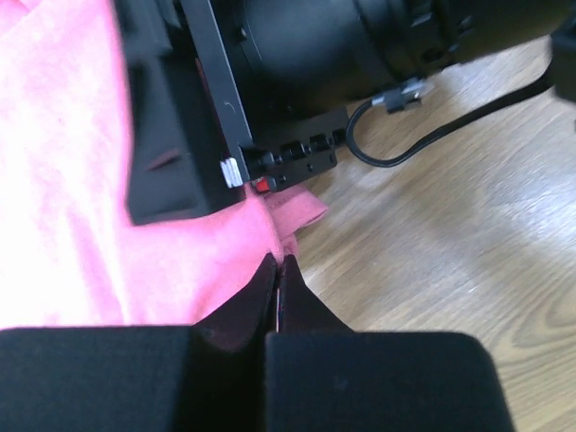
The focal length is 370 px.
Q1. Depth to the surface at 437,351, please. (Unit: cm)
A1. 3.2 cm

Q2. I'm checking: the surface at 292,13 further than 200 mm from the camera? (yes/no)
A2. no

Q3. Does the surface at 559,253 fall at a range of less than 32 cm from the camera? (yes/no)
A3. yes

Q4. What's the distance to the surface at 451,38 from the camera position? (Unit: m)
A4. 0.092 m

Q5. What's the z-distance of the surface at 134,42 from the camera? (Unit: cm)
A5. 12.4 cm

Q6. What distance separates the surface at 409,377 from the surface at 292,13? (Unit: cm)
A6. 9.9 cm

